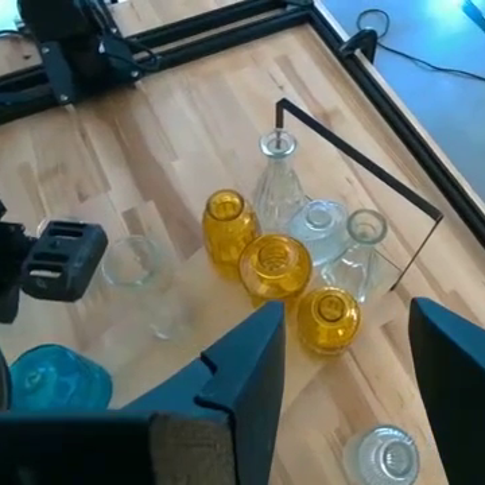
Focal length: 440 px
Input: If the end effector wanted to touch the blue vase at (61,381), how should it shift along each of its own axes? Roughly is fine.
Output: 22 centimetres left, 18 centimetres down, 20 centimetres forward
Input: Estimate depth: the yellow vase at (232,228). Roughly is fine.
Output: roughly 43 centimetres
Input: Fingertips: closer than 20 centimetres to the amber vase at (276,268)?
Output: no
